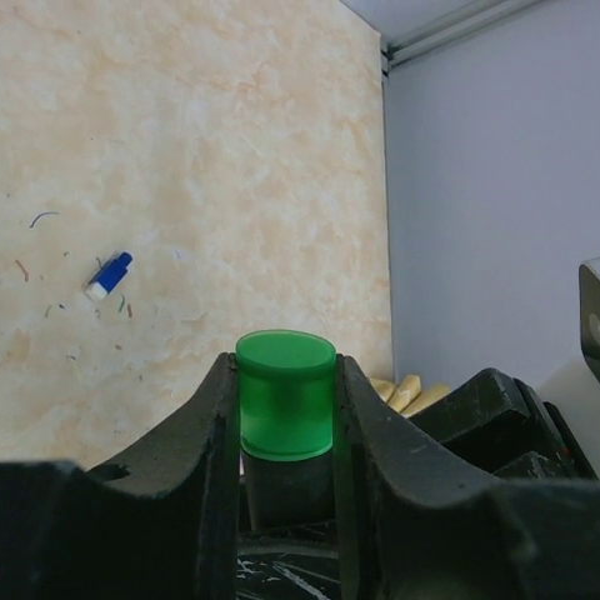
Dragging both straight at the camera, does the small blue pen cap at pixel [110, 275] reach it after the green cap at pixel [286, 359]? Answer in JSON. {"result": "yes"}
If the small blue pen cap at pixel [110, 275] stays put and the green cap at pixel [286, 359] is nudged so they separate, which way is the green cap at pixel [286, 359] nudged, left or right, as the camera sees it? Answer in JSON. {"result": "right"}
